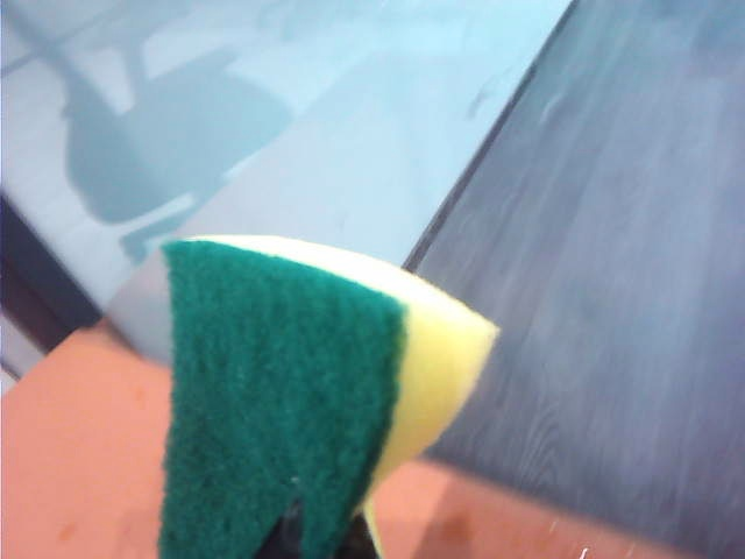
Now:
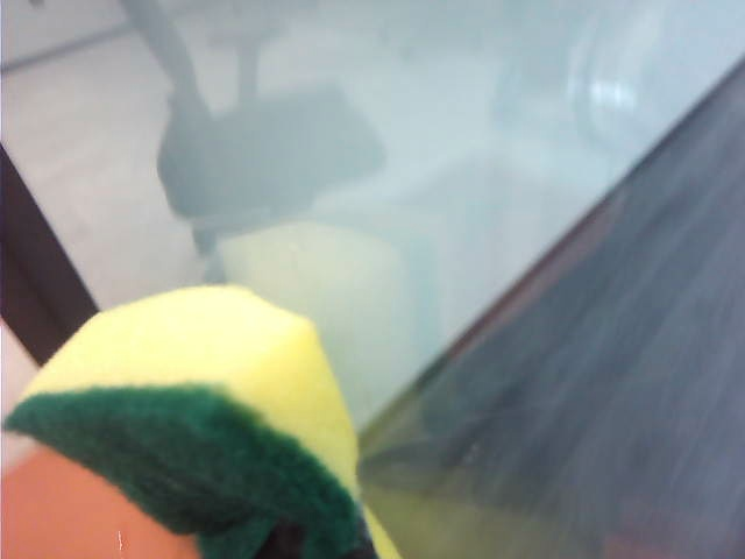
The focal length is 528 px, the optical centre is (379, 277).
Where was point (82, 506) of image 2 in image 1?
[112, 378]
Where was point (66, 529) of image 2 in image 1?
[104, 397]
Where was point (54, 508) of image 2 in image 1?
[85, 388]
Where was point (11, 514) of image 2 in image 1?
[45, 405]
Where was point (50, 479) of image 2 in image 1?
[74, 370]
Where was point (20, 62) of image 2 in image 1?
out of view
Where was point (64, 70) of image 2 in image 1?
out of view
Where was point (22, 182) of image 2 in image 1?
out of view
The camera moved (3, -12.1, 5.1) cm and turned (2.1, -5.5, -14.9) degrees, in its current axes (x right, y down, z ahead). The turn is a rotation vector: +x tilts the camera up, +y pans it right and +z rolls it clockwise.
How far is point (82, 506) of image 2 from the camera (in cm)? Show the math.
In image 1: (112, 378)
Lens distortion: small
Without the rotation = (112, 378) rotated by (-2.1, 5.5, 14.9) degrees = (153, 330)
Shift in y = 330 - 506 = -176 px
Pixels from centre = 330 - 277 = 53 px
Depth = (focal length * move down - pixels from centre * move ahead) / shift = (528 * (-12.1) - 53 * 5.1) / (-176) = (-6388.8 - 270.3) / (-176) = -6659.1 / (-176) = 37.8 cm
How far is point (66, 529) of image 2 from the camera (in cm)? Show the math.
In image 1: (104, 397)
Lens distortion: small
Without the rotation = (104, 397) rotated by (-2.1, 5.5, 14.9) degrees = (141, 346)
Shift in y = 346 - 529 = -183 px
Pixels from centre = 346 - 277 = 69 px
Depth = (focal length * move down - pixels from centre * move ahead) / shift = (528 * (-12.1) - 69 * 5.1) / (-183) = (-6388.8 - 351.9) / (-183) = -6740.7 / (-183) = 36.8 cm
